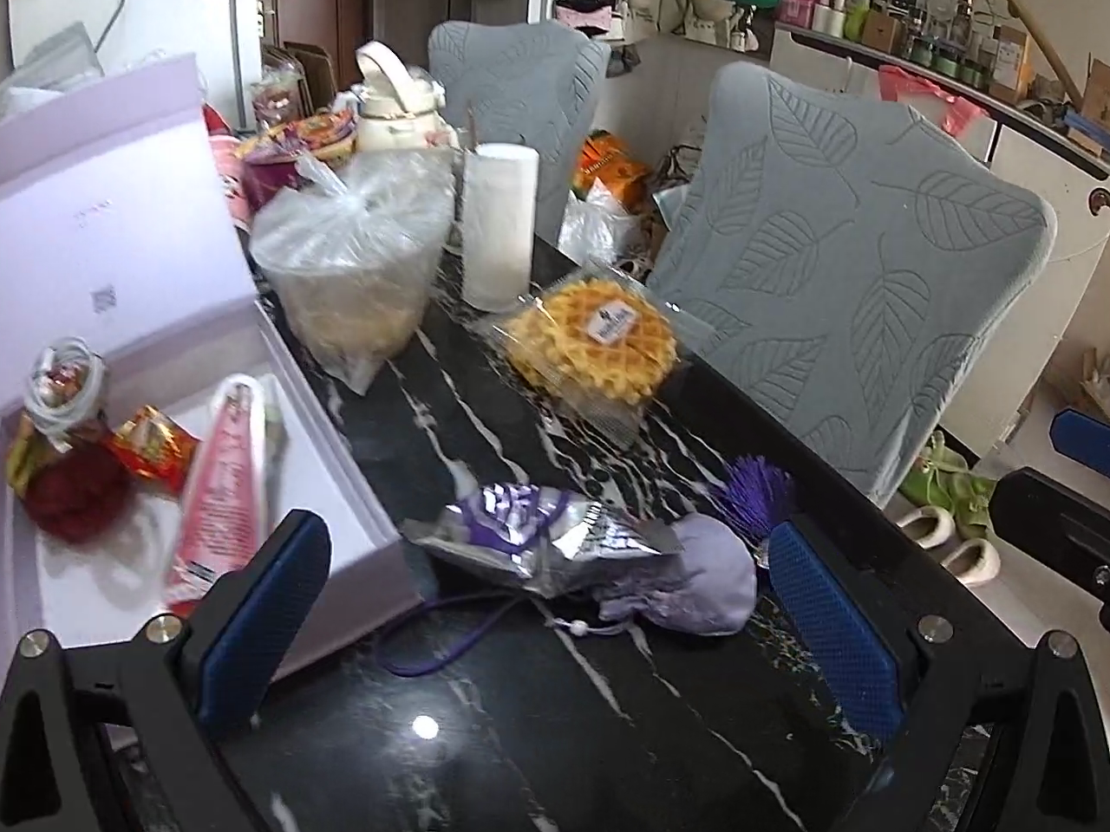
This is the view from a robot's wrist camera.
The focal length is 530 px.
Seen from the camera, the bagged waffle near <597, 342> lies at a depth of thirty-two centimetres.
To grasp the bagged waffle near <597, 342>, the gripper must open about ten centimetres.
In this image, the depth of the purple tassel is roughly twenty-nine centimetres.
